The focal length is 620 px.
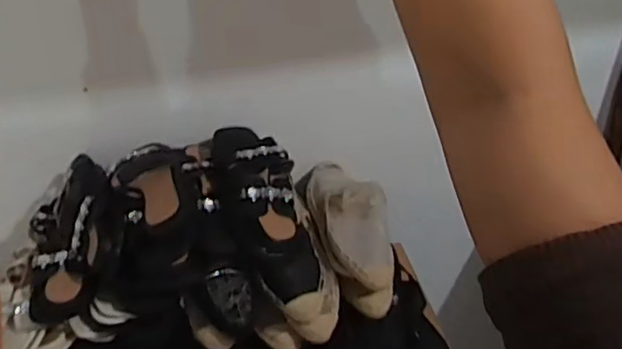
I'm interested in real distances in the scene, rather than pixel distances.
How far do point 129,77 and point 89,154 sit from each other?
0.143 m

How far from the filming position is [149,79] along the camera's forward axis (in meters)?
0.921

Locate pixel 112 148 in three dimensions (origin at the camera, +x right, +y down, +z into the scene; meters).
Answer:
(-0.307, -0.041, 0.963)

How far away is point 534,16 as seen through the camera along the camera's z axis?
0.900ft

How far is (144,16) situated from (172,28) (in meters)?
0.041

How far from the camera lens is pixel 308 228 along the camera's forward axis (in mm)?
957

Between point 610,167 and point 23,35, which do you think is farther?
point 23,35

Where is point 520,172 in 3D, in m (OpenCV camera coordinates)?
(0.092, -0.001, 0.273)

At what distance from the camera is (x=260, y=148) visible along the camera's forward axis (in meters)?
0.904

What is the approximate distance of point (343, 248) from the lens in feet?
2.862

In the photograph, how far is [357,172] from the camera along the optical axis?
3.497 feet

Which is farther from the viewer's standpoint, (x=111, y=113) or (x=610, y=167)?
(x=111, y=113)

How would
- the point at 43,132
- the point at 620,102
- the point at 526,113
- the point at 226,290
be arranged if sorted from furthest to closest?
the point at 620,102
the point at 43,132
the point at 226,290
the point at 526,113

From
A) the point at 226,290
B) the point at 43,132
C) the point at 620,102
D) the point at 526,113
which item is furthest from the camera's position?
the point at 620,102

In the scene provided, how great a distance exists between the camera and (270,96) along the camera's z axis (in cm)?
105.0

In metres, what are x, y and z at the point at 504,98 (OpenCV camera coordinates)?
(0.084, -0.033, 0.272)

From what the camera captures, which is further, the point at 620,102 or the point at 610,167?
the point at 620,102

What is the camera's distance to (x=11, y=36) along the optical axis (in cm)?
85.3

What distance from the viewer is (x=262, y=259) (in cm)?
82.9

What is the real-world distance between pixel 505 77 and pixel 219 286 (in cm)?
63.3

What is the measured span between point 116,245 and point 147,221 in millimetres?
58

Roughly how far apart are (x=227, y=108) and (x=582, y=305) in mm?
858

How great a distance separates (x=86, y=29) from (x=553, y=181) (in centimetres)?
76.3
